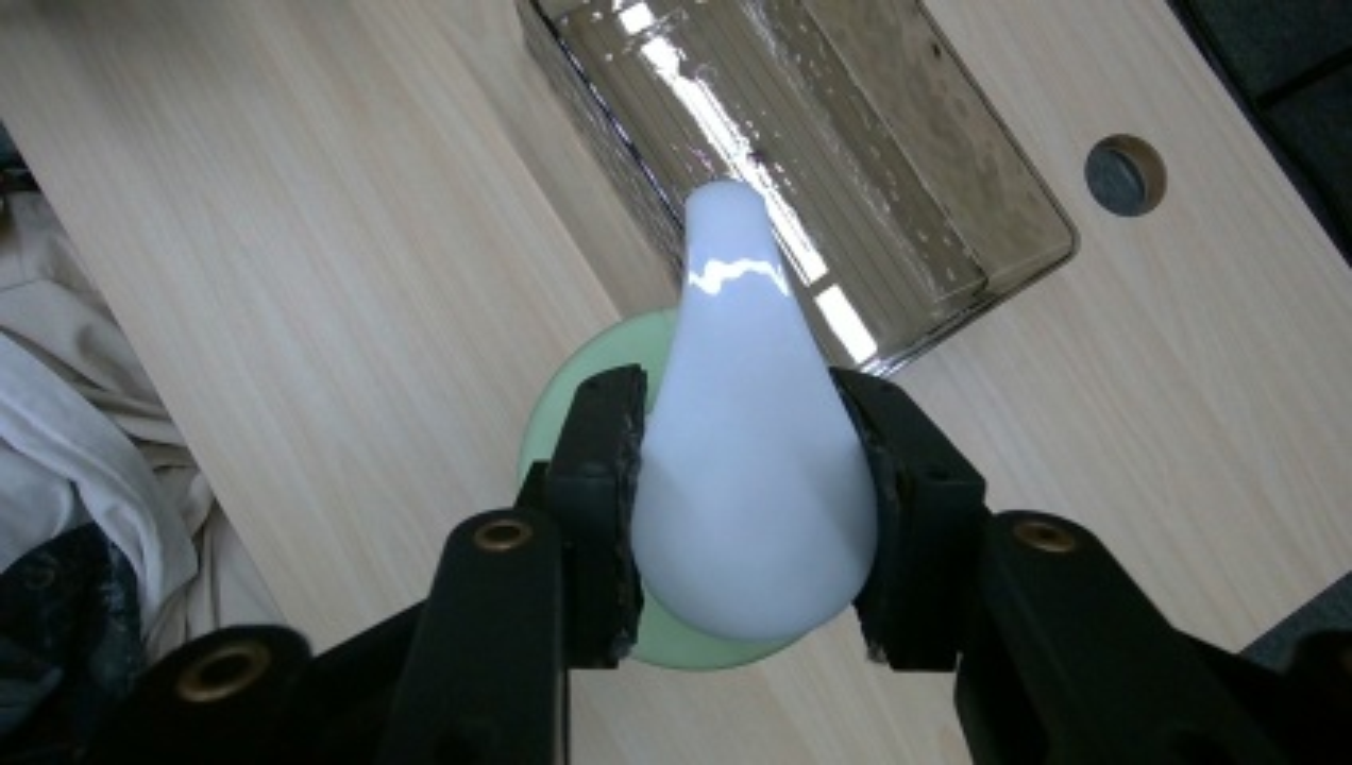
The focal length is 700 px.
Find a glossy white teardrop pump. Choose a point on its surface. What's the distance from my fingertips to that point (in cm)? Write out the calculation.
Where the fingertips would meet: at (729, 422), depth ≈ 11.2 cm
Glossy white teardrop pump: at (754, 502), depth ≈ 8.7 cm
Forward = object depth − fingertip depth = 8.7 − 11.2 = -2.5 cm
Right of the fingertips ≈ 0.1 cm
Down from the fingertips ≈ 0.9 cm
Total distance = √(forward² + right² + down²) = √((-2.5)² + 0.1² + 0.9²) = 2.7 cm
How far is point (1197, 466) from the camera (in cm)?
38.0
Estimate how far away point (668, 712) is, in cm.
34.7
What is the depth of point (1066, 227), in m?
0.309
